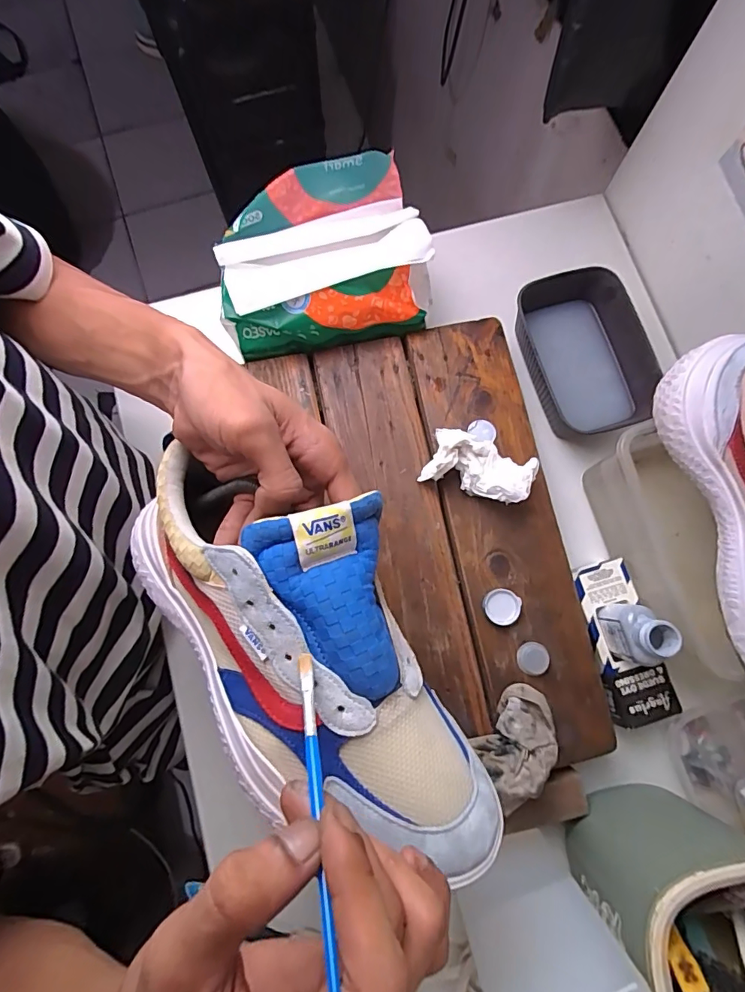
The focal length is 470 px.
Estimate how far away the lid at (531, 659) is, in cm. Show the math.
Edges: (533, 641), (533, 677)
Actual span ≈ 3.1 cm
Span in the image = 677 − 641 = 36 px
Distance from the camera = focal length × actual span / span in the image = 470 × 3.1 / 36 = 40.5 cm
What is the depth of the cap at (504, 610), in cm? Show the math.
Edges: (481, 606), (522, 606)
Actual span ≈ 3.6 cm
Span in the image = 522 − 481 = 41 px
Distance from the camera = focal length × actual span / span in the image = 470 × 3.6 / 41 = 41.3 cm
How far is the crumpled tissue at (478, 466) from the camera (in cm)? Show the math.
Edges: (434, 453), (534, 480)
Actual span ≈ 9.3 cm
Span in the image = √((534 − 434)² + (480 − 453)²) = 104 px
Distance from the camera = focal length × actual span / span in the image = 470 × 9.3 / 104 = 42.0 cm
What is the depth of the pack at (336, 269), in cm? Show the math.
Edges: (221, 273), (430, 234)
Actual span ≈ 19.9 cm
Span in the image = √((430 − 221)² + (273 − 234)²) = 213 px
Distance from the camera = focal length × actual span / span in the image = 470 × 19.9 / 213 = 43.9 cm
